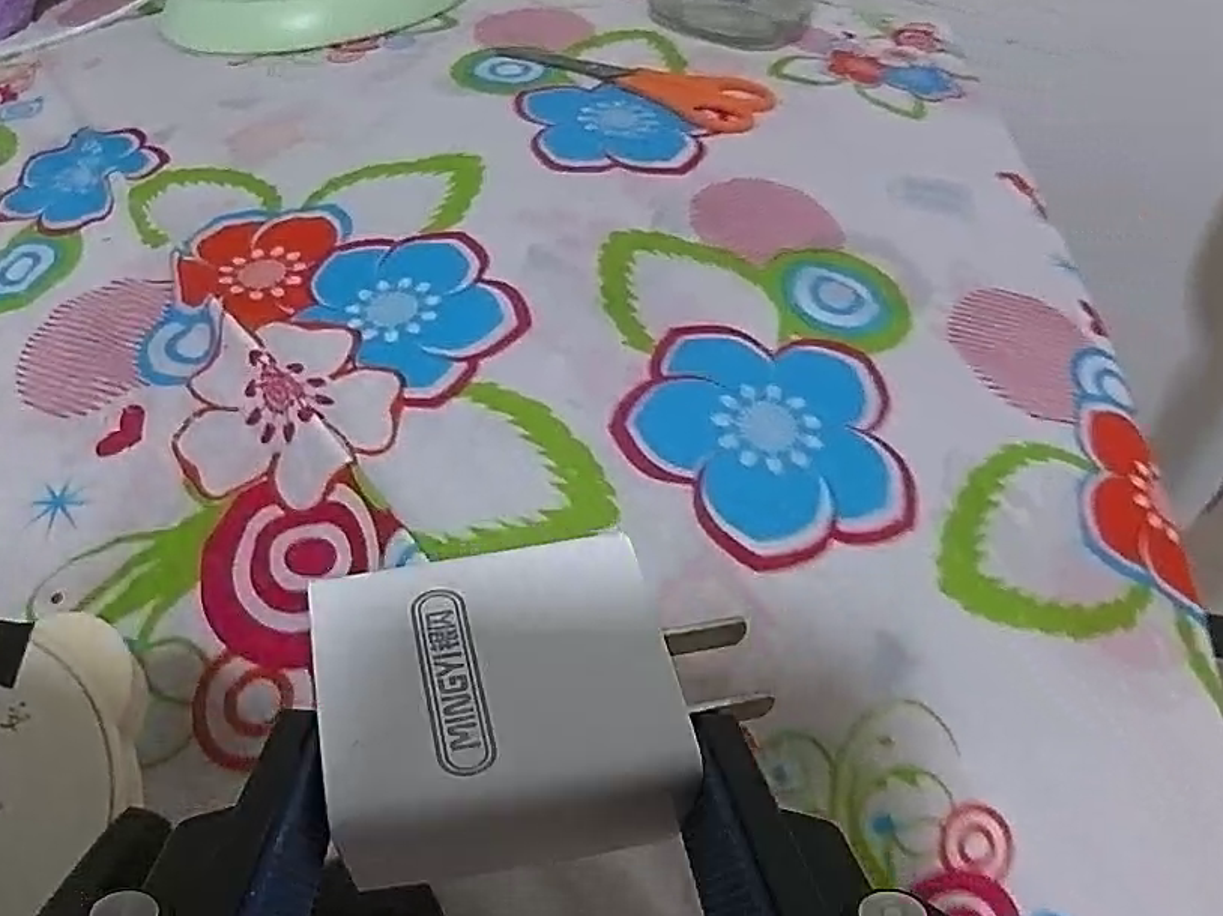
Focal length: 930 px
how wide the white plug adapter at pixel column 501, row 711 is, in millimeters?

44 mm

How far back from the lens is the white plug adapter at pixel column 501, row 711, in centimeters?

11.0 cm

